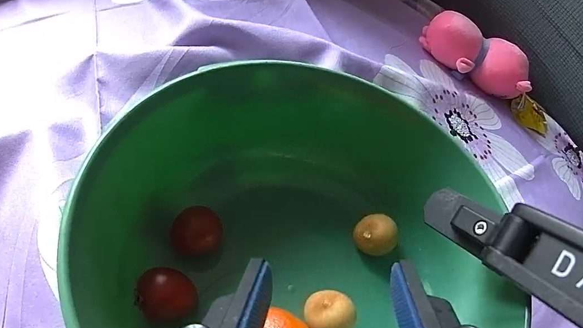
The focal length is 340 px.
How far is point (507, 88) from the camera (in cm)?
44.7
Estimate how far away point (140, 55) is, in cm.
23.2
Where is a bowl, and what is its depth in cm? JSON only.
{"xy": [292, 151], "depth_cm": 21.5}
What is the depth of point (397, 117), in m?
0.198
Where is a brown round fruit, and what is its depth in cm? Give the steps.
Pixel: (376, 237)
Edges: (353, 235), (397, 235)
Span in the image = 397 - 353 = 44 px
Real span ≈ 2.7 cm
Distance = focal length × real span / span in the image = 340 × 2.7 / 44 = 20.9 cm
